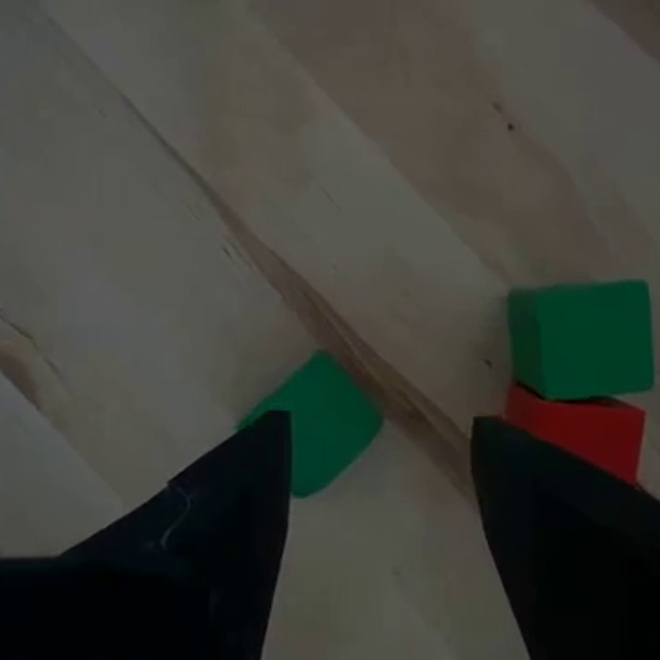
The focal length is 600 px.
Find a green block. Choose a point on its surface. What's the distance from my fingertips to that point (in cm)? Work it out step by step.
Where the fingertips would meet: at (389, 434), depth ≈ 10.9 cm
Green block: at (318, 420), depth ≈ 17.6 cm
Forward = object depth - fingertip depth = 17.6 - 10.9 = 6.7 cm
Right of the fingertips ≈ -1.4 cm
Down from the fingertips ≈ 0.7 cm
Total distance = √(forward² + right² + down²) = √(6.7² + (-1.4)² + 0.7²) = 6.9 cm
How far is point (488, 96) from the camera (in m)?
0.184
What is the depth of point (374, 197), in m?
0.188
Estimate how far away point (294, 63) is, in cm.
18.6
